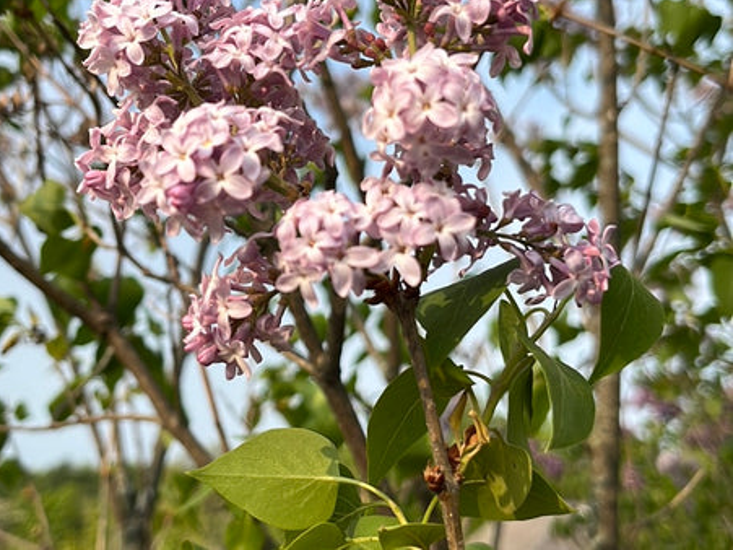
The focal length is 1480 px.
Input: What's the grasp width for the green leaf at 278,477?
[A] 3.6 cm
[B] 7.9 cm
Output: [A] 3.6 cm
